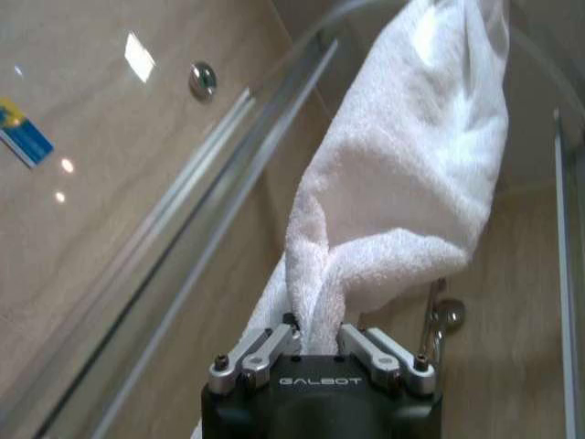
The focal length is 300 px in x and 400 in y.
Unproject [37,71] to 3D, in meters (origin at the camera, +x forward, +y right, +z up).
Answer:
(0.736, -0.641, 0.280)

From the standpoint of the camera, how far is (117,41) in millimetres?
866

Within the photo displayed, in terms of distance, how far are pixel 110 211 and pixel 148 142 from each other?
0.623ft

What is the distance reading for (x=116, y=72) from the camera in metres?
0.854

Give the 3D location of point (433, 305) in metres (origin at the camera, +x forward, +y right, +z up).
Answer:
(1.132, 0.524, -0.236)

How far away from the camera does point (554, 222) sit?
101.4cm

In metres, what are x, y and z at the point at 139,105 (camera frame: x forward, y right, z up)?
(0.880, -0.464, 0.260)

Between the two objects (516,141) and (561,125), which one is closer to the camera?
(561,125)

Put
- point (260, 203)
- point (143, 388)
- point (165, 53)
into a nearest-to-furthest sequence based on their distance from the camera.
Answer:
1. point (143, 388)
2. point (165, 53)
3. point (260, 203)

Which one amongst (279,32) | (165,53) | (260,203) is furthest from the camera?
(279,32)

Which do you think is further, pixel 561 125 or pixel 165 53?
pixel 165 53

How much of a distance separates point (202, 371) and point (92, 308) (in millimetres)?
341

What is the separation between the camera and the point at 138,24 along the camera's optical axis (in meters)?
0.913

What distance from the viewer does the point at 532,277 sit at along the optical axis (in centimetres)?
97.4

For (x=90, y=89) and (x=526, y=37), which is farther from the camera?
(x=90, y=89)

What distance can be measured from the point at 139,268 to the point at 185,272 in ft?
1.257

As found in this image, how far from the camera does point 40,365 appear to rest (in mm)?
641

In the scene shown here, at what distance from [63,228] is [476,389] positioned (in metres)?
1.194

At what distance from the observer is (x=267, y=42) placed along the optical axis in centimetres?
123.7

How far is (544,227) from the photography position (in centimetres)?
103.1

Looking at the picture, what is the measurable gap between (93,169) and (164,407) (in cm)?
52.1

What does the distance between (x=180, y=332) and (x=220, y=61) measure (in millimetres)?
716

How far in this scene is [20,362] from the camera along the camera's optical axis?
2.121ft
